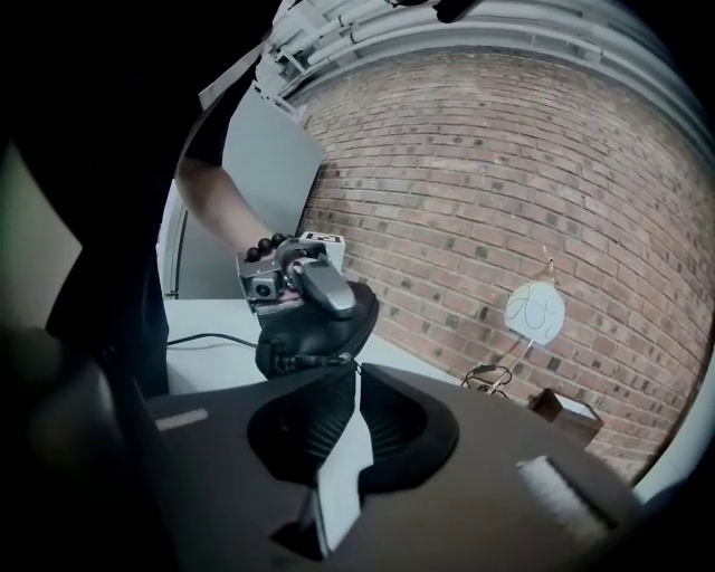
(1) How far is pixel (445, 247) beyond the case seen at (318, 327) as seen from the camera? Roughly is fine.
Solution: 16in.
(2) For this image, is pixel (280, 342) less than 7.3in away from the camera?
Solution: Yep.
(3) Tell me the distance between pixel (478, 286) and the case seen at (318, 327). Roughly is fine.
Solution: 20in.
